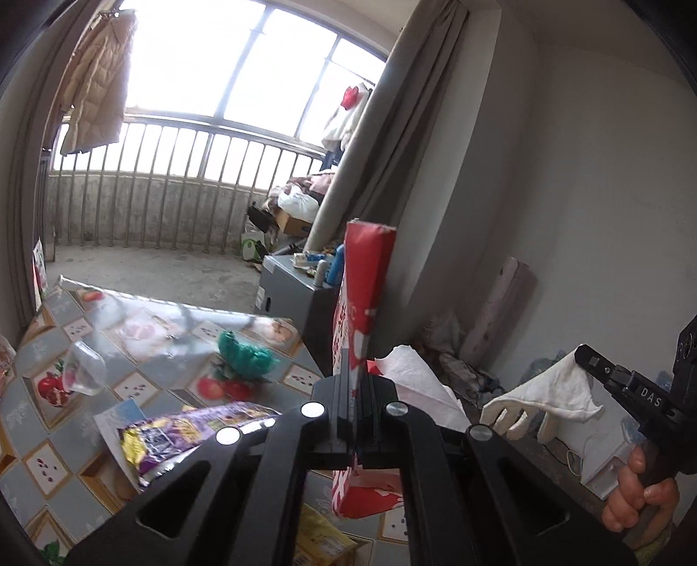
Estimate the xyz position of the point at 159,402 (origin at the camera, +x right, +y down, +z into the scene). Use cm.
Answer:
(-27.1, 15.4, 29.3)

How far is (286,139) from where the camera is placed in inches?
79.80

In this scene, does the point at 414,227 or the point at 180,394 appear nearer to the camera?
the point at 180,394

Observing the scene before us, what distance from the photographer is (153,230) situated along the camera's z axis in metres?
1.72

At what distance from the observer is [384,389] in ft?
0.32

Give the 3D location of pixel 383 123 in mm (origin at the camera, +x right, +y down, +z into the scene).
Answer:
(191, -932, 1242)

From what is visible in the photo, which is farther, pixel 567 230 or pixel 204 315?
pixel 567 230

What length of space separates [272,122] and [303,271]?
170.1cm

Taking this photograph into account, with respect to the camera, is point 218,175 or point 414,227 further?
point 218,175

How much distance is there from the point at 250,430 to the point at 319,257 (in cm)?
115.5

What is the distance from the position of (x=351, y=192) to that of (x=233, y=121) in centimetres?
135.1

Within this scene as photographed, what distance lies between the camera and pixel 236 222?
6.930ft

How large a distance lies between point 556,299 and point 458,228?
0.76 meters

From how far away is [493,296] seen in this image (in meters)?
1.41

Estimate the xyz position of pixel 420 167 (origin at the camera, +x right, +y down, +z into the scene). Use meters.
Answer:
(0.416, -0.729, 1.381)

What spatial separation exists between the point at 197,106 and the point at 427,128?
1798 mm

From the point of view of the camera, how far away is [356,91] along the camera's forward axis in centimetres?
166.9

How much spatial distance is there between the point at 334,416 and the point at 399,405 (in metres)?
0.02

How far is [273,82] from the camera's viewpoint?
1.76 meters

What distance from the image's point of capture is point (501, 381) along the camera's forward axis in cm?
150.9

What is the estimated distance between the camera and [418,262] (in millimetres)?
1395

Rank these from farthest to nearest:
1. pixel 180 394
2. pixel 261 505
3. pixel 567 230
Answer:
1. pixel 567 230
2. pixel 180 394
3. pixel 261 505

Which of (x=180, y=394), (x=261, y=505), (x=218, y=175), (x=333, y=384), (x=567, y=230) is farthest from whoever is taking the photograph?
(x=218, y=175)
